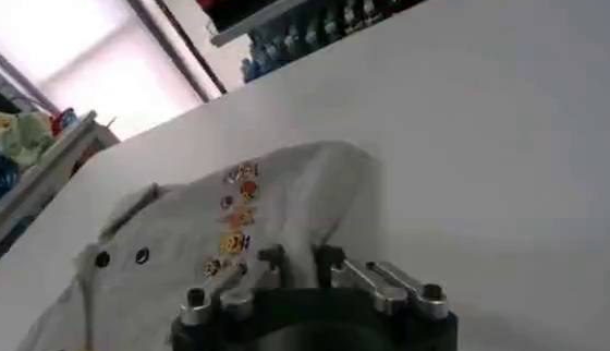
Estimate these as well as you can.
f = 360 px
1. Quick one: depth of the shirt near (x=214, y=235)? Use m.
I'd say 0.285m.
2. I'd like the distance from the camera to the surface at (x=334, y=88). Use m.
0.384m.
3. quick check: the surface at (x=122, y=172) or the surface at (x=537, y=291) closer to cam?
The surface at (x=537, y=291) is the nearer one.
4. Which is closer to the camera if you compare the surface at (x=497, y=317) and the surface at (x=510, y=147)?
I'd say the surface at (x=497, y=317).
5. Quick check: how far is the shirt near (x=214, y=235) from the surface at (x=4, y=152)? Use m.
Approximately 1.113m.
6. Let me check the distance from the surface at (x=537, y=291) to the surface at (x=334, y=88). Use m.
I get 0.277m.
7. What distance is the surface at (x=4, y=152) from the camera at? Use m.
I'd say 1.031m.
